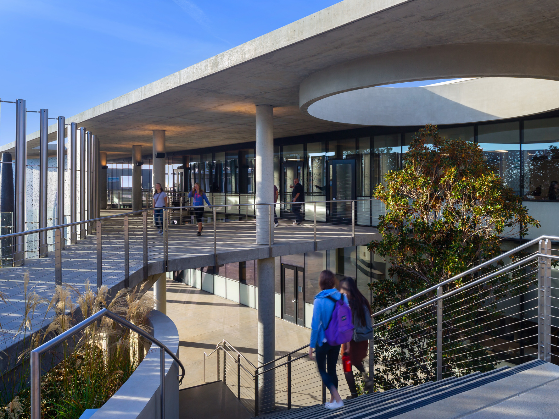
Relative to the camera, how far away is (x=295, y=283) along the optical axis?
16443mm

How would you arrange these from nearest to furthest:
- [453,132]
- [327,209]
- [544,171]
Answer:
[544,171]
[453,132]
[327,209]

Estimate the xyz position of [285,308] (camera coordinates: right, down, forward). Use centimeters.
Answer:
(24, 390, 1678)

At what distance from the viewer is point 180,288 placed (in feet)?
75.4

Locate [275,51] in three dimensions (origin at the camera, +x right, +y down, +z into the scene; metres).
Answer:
(-0.06, -2.44, 6.55)

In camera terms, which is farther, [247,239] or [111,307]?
[247,239]

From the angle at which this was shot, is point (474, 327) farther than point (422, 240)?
No

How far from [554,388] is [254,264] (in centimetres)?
1607

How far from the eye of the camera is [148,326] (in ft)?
15.5

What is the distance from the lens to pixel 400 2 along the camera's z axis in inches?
194

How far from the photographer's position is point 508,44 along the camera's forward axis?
6.40 metres

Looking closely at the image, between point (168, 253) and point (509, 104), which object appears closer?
point (168, 253)

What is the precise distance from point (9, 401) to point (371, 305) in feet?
29.8

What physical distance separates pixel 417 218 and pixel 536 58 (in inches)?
121

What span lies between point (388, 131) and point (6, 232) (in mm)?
10581

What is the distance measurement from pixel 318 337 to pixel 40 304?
2.97m

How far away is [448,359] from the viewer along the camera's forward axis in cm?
674

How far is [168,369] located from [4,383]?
1161 mm

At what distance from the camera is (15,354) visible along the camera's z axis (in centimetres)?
329

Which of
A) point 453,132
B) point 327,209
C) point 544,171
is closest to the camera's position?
point 544,171

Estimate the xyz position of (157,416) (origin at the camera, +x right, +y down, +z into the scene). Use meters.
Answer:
(-0.92, 1.55, 3.22)

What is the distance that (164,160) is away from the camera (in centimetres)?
1603

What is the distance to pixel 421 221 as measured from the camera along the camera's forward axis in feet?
24.4
